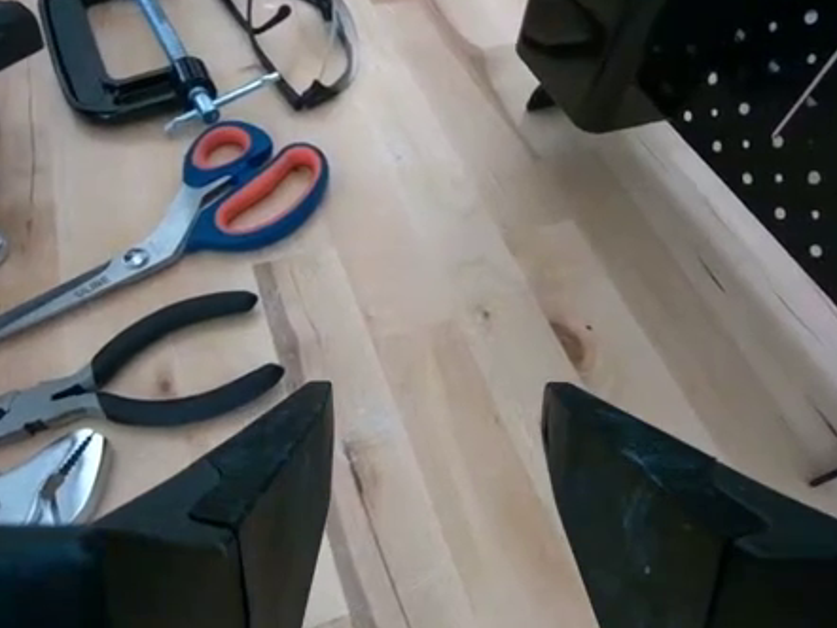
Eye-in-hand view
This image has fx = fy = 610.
**Question:** Suppose a robot drags the red-handled scissors at pixel [224, 188] a little to the right. Relative to the image, is that away from the centre or toward the centre?
**Answer:** Toward the centre.

**Question:** Nudging the red-handled scissors at pixel [224, 188] sideways with fingers on its right side in the camera's view: away from the gripper or toward the gripper?
**Answer:** Away from the gripper.

